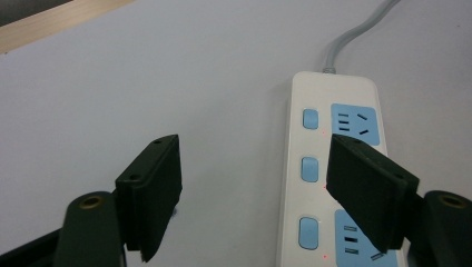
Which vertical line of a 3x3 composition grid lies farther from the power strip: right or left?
Left
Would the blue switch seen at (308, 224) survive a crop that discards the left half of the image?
Yes
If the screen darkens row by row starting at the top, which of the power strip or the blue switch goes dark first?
The power strip
